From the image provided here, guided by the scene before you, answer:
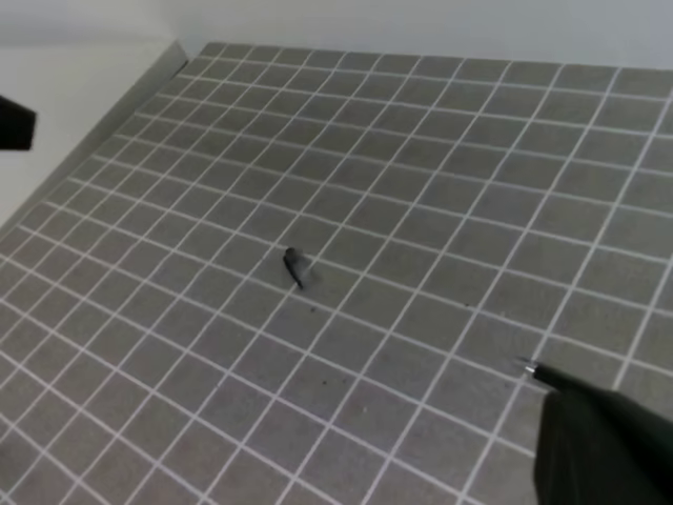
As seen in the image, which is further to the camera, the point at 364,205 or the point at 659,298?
the point at 364,205

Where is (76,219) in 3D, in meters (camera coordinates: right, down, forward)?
(-0.253, -0.053, 0.654)

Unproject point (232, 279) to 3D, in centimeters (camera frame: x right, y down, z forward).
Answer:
(-7.6, 0.6, 52.9)

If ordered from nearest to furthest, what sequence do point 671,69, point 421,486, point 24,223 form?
point 421,486 → point 671,69 → point 24,223

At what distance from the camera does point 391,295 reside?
46.9cm

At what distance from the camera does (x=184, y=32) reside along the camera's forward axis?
0.785 metres

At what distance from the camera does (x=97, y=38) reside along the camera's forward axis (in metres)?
0.826

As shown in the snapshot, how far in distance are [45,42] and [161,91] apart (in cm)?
17.5

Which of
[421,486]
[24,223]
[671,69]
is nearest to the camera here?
[421,486]

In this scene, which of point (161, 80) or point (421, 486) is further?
point (161, 80)

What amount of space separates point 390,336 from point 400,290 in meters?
0.039

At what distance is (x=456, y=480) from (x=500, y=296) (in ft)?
0.432

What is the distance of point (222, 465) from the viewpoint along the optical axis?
42.6 centimetres

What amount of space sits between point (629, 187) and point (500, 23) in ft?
0.645

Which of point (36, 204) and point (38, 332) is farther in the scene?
point (36, 204)

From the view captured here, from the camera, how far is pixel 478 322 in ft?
1.416

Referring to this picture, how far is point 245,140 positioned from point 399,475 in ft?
1.275

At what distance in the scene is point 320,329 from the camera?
0.470m

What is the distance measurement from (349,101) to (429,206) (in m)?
0.175

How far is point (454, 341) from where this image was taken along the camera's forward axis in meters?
0.428

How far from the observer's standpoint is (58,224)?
65.1 cm

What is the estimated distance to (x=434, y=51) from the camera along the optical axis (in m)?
0.616

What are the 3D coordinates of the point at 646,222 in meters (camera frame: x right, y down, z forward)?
(0.220, -0.034, 0.443)
